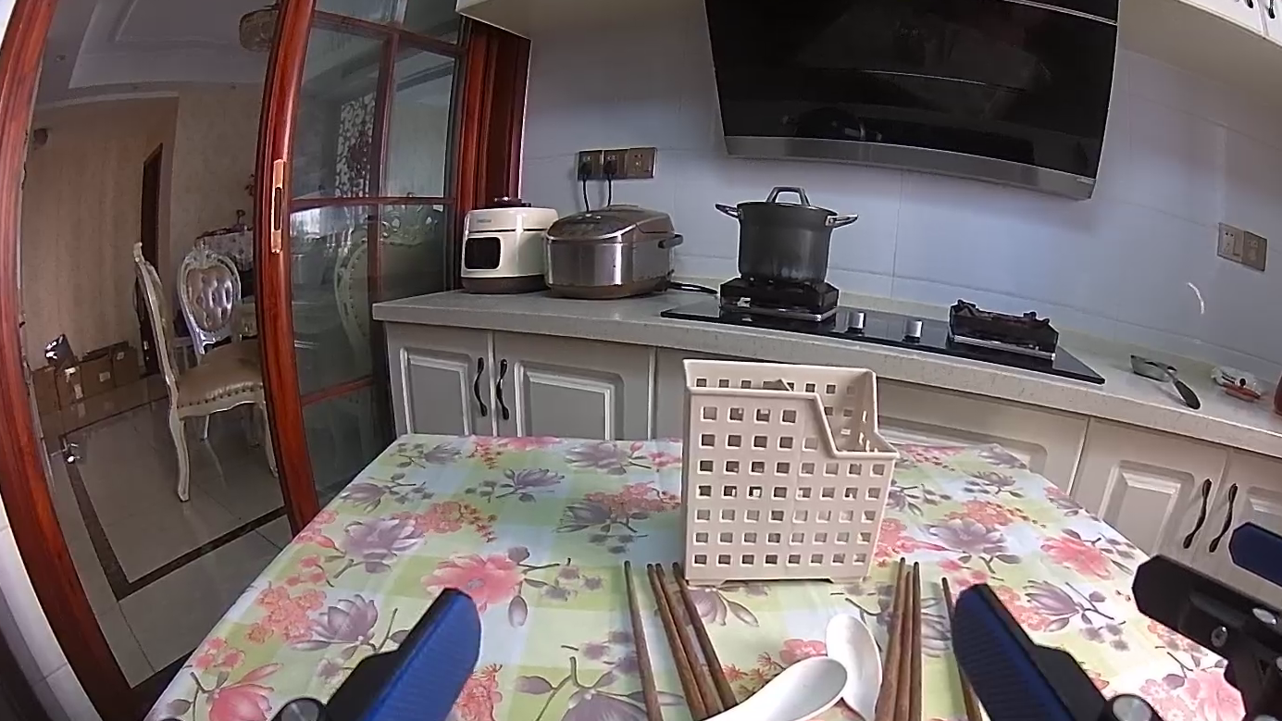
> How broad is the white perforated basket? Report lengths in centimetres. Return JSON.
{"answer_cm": 14.5}
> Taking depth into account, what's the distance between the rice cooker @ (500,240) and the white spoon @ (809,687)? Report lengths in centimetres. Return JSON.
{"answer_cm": 131.5}
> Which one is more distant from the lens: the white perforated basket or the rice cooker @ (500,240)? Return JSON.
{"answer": "rice cooker"}
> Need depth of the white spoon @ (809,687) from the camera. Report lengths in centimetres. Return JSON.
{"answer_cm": 29.6}
